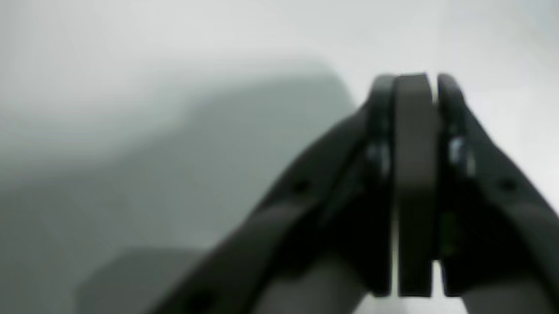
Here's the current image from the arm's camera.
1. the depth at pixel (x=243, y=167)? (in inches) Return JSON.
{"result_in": 5.9}
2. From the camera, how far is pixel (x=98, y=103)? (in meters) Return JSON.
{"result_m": 0.156}
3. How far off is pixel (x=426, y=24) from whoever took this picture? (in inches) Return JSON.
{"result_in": 5.2}
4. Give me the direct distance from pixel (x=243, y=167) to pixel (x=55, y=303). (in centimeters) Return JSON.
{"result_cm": 6.5}
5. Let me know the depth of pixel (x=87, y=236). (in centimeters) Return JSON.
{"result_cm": 16.2}
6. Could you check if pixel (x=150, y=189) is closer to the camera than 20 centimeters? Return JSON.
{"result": true}
